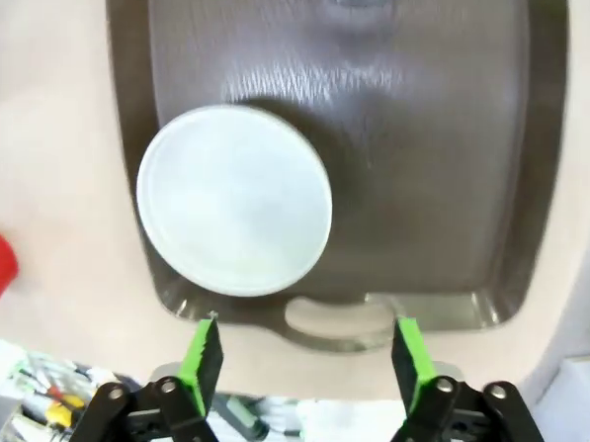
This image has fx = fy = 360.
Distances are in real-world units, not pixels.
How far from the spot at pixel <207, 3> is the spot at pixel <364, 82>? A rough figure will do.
11 centimetres.
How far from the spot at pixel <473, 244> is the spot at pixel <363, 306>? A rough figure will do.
10 centimetres.
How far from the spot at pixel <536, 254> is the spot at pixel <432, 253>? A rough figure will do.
8 centimetres.
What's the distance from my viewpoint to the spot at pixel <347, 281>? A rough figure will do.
27 centimetres.
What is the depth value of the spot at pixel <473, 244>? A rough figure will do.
24 centimetres.
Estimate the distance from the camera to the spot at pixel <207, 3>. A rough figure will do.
19 centimetres.
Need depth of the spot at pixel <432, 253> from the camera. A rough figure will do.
25 centimetres.
